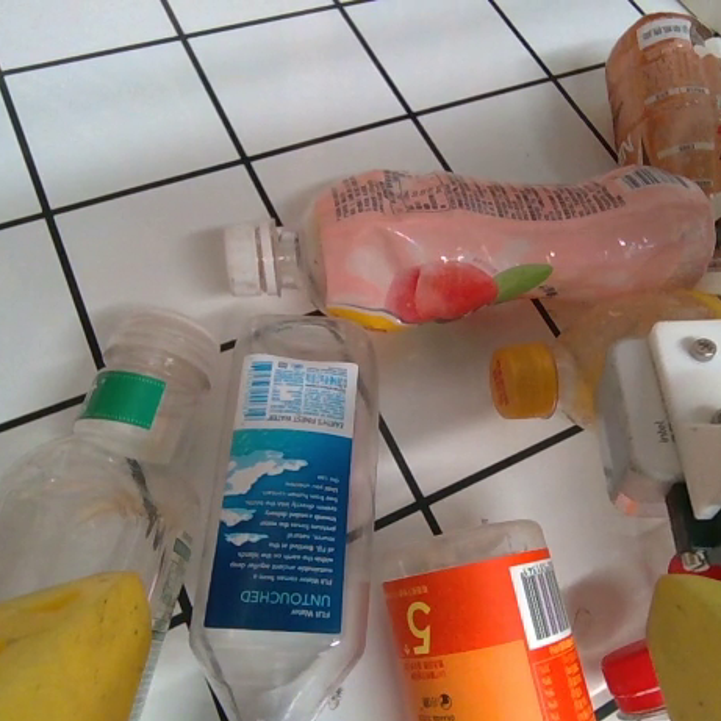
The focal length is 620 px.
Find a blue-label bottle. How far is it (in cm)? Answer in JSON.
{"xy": [283, 516], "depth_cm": 19.2}
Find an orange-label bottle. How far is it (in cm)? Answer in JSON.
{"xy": [479, 657], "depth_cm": 17.8}
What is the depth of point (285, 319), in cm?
23.7
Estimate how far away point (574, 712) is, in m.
0.179
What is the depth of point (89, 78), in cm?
33.4
